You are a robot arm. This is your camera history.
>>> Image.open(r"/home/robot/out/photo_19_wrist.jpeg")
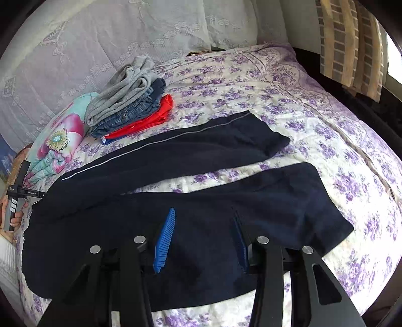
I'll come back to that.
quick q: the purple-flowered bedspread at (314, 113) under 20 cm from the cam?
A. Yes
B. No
B. No
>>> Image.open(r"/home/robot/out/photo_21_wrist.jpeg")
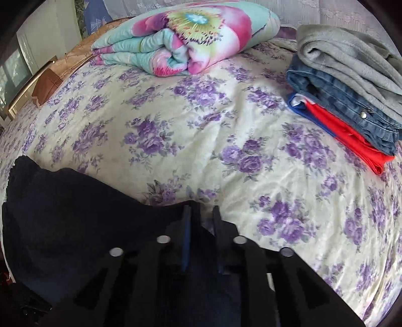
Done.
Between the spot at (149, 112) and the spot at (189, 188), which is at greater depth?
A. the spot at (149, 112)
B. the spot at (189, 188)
A. the spot at (149, 112)
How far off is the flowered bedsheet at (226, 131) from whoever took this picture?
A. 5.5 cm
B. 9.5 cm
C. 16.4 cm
C. 16.4 cm
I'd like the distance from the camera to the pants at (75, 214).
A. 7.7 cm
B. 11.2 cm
B. 11.2 cm
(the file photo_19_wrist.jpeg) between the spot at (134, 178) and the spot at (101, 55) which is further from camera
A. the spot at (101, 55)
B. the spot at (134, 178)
A. the spot at (101, 55)
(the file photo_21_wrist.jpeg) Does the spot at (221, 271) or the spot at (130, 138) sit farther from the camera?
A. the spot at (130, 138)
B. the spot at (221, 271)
A. the spot at (130, 138)
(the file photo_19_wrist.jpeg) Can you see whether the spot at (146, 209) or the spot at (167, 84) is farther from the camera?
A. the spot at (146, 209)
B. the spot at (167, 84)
B. the spot at (167, 84)
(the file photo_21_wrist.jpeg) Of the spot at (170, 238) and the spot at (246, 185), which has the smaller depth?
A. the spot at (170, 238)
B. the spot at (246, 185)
A. the spot at (170, 238)
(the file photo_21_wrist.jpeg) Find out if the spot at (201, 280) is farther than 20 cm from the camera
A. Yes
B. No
B. No
